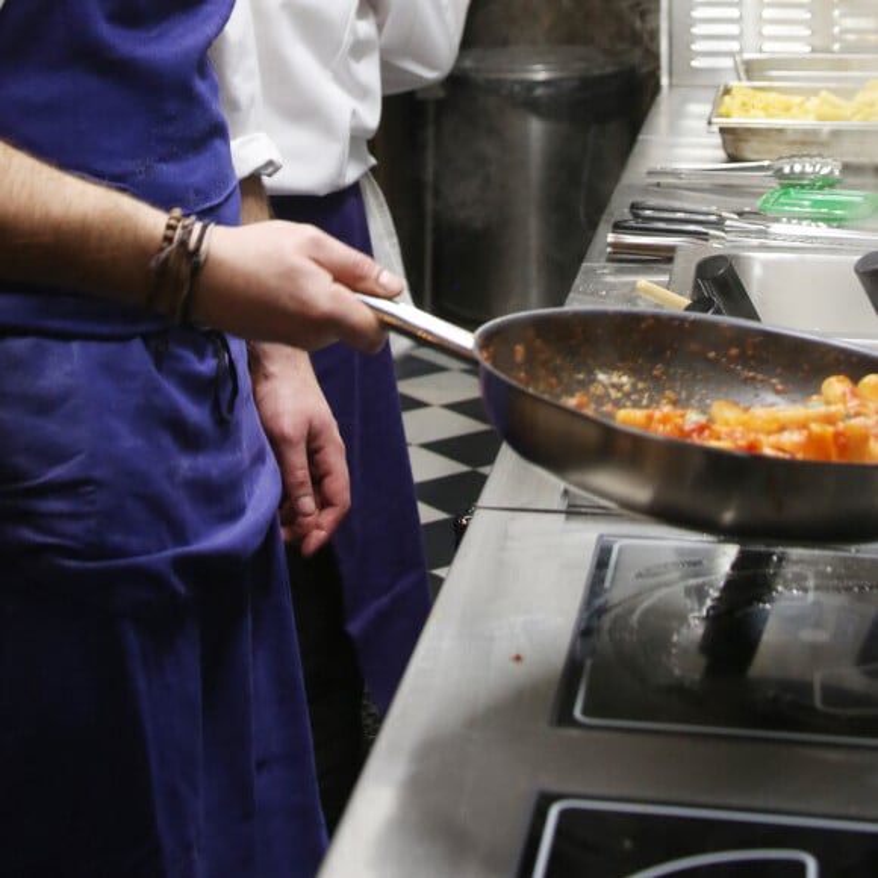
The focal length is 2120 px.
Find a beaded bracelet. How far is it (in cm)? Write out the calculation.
Pixel: (179, 265)
Edge pixels: (167, 315), (189, 217)
Span in pixels = √((189 - 167)² + (315 - 217)²) = 100 px
True span ≈ 8.3 cm
Depth = focal length × true span / span in pixels = 2120 × 8.3 / 100 = 176.0 cm
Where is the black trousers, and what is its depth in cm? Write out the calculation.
Pixel: (329, 680)
Edge pixels: (314, 559), (332, 831)
Span in pixels = √((332 - 314)² + (831 - 559)²) = 273 px
True span ≈ 34.2 cm
Depth = focal length × true span / span in pixels = 2120 × 34.2 / 273 = 265.6 cm
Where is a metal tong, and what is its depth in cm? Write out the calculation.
Pixel: (762, 170)
Edge pixels: (647, 171), (842, 170)
Span in pixels = √((842 - 647)² + (171 - 170)²) = 195 px
True span ≈ 24.9 cm
Depth = focal length × true span / span in pixels = 2120 × 24.9 / 195 = 270.7 cm
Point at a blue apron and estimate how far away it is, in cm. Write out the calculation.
Pixel: (373, 480)
Edge pixels: (332, 194), (386, 707)
Span in pixels = √((386 - 332)² + (707 - 194)²) = 516 px
True span ≈ 65.1 cm
Depth = focal length × true span / span in pixels = 2120 × 65.1 / 516 = 267.5 cm
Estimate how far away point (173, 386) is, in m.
1.89
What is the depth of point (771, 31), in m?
3.56
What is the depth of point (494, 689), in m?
1.59
